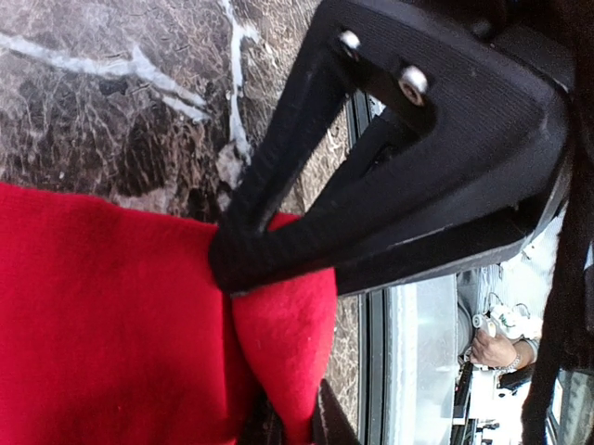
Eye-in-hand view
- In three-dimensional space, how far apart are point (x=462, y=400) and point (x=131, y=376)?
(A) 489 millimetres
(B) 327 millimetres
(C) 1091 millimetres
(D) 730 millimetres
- D
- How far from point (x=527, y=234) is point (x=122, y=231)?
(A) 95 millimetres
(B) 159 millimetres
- A
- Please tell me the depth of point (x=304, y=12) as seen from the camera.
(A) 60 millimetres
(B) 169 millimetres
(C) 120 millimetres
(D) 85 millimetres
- B
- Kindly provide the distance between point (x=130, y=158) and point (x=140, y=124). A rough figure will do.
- 10 millimetres
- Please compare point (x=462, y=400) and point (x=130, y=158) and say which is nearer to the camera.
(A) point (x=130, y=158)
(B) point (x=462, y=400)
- A
